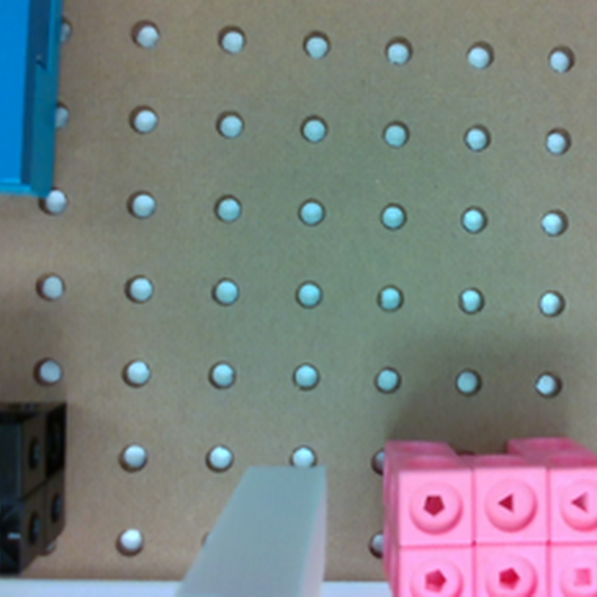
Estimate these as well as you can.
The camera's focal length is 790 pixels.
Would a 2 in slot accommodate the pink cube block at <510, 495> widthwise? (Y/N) Y
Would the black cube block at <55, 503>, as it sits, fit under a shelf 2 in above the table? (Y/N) Y
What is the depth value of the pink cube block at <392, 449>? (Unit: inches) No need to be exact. 9 in
